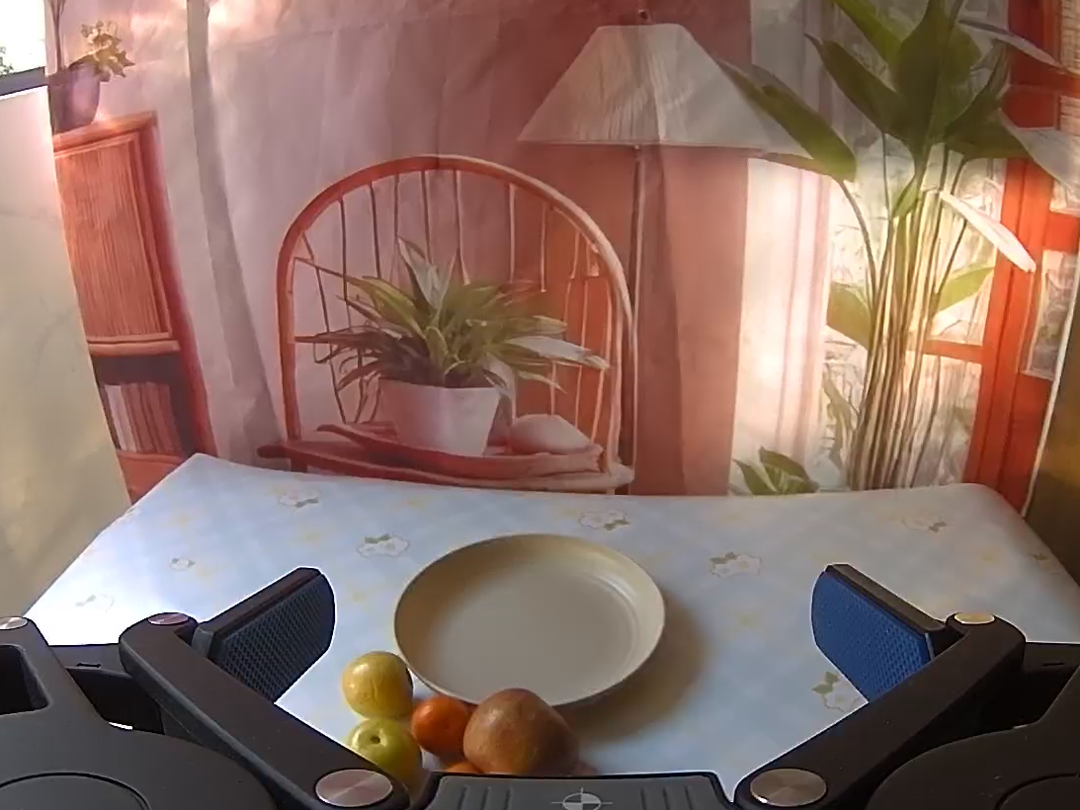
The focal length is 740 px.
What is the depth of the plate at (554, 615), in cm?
54.1
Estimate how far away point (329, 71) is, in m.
0.683
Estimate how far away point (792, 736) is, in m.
0.426
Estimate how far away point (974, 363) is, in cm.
73.4
